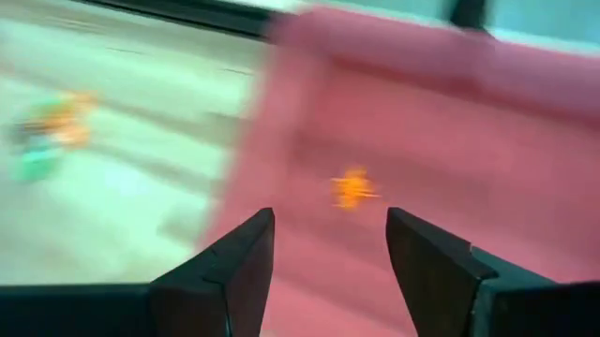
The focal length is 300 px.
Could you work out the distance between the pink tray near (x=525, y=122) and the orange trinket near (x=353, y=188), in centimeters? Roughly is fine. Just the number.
12
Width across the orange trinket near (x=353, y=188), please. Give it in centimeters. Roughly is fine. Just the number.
3
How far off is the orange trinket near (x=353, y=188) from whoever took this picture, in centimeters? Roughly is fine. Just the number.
22
